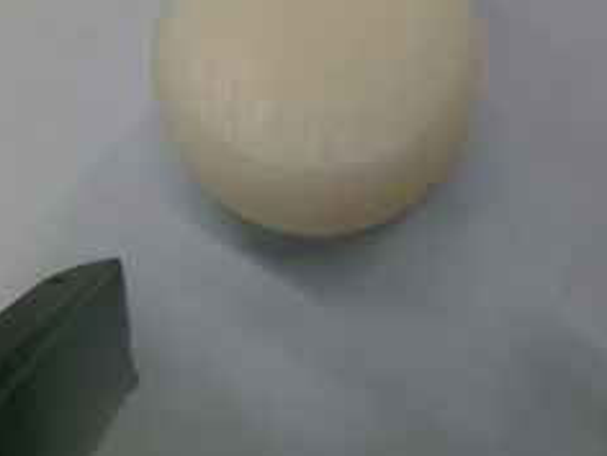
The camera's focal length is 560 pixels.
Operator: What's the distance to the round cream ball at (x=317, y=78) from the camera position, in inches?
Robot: Close to 4.0 inches.
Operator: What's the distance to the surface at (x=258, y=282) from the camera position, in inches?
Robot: Close to 5.2 inches.
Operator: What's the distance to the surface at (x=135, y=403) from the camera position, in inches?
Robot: Close to 5.1 inches.
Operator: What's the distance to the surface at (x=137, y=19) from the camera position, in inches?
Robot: Close to 6.1 inches.
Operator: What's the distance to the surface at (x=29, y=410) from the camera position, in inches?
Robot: Close to 2.6 inches.
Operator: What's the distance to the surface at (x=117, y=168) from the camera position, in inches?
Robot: Close to 5.7 inches.
